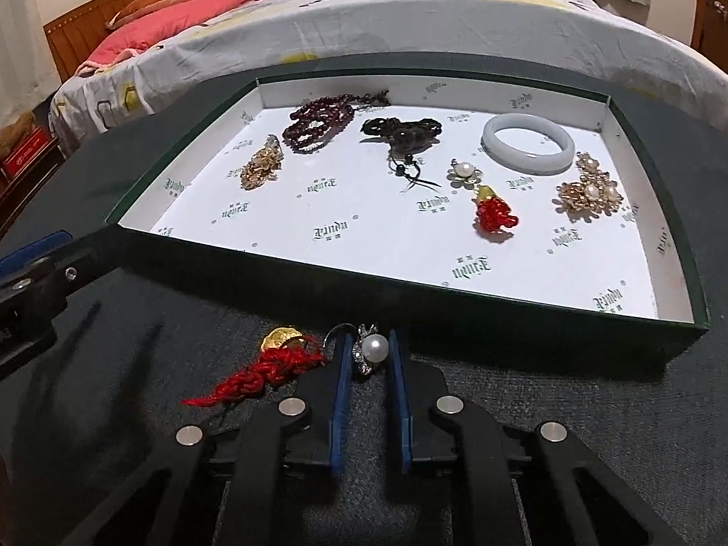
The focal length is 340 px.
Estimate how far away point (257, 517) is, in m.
0.044
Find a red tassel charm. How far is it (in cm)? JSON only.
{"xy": [493, 213], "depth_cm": 15.9}
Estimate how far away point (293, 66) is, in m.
0.470
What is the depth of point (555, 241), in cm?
15.8
